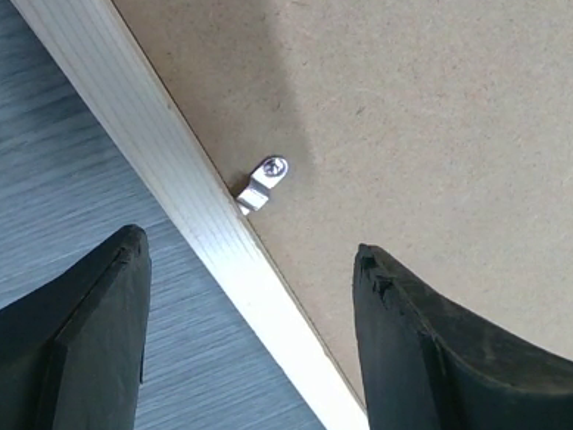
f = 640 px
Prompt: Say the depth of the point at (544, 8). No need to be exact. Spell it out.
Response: Seventeen centimetres

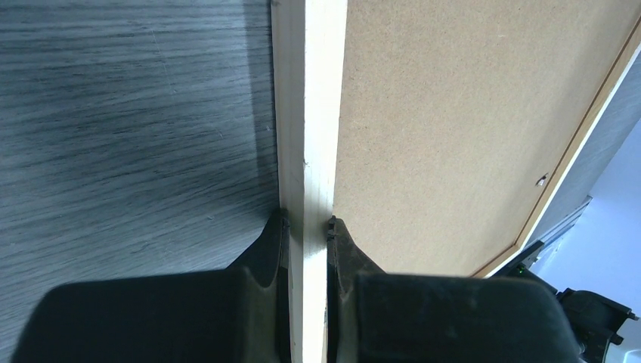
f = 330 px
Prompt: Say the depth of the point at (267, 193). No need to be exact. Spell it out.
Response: Fourteen centimetres

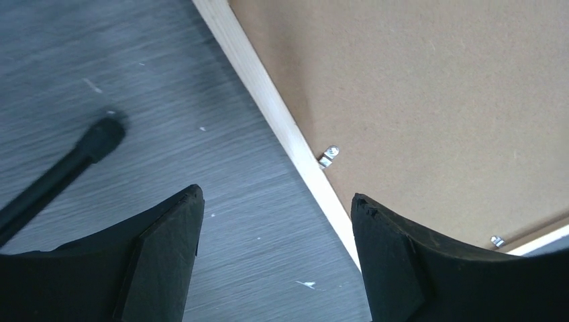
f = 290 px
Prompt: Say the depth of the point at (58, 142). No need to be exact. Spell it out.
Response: Eighteen centimetres

